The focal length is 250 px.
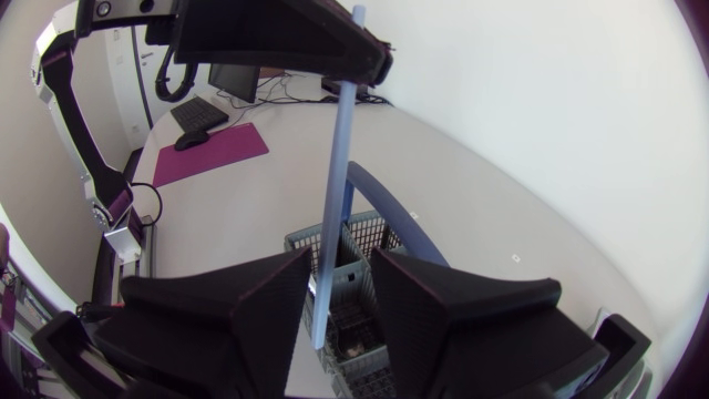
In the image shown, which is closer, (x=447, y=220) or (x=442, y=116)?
(x=447, y=220)

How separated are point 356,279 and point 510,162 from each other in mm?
607

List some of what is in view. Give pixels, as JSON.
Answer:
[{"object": "blue handle", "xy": [335, 178]}]

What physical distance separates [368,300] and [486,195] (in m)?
0.439

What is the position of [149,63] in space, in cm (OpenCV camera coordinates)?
(-197.6, -124.6, 174.3)

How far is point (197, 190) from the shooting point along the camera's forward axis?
1.751 feet

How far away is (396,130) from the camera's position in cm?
81.4

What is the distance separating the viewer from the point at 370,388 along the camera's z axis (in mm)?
228

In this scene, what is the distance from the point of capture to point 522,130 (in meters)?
0.555

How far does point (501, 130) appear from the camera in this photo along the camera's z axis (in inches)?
24.34

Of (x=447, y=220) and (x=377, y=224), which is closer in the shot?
(x=377, y=224)

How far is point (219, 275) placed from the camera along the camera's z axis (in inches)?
2.38

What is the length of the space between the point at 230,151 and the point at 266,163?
14.0 cm

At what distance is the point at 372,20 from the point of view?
0.935 meters

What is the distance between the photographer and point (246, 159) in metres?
0.646

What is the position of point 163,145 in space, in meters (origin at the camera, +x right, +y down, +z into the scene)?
(-0.639, -0.145, 0.716)

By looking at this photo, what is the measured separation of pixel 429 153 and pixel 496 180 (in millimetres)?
213

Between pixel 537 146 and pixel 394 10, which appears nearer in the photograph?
pixel 537 146
